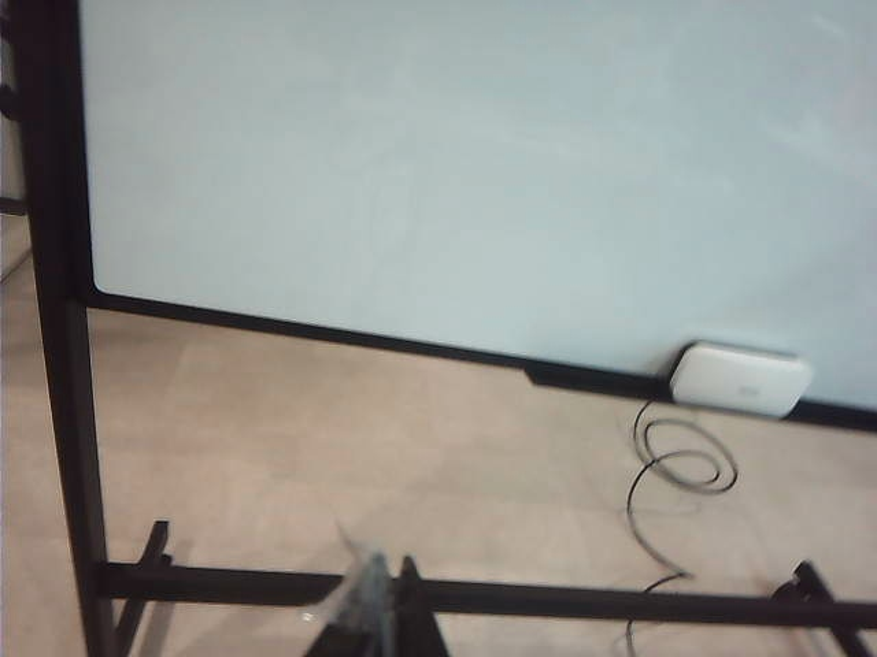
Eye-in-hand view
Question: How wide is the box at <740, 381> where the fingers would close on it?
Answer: 0.062 metres

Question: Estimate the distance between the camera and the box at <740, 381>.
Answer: 0.580 metres

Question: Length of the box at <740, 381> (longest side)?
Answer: 0.134 metres

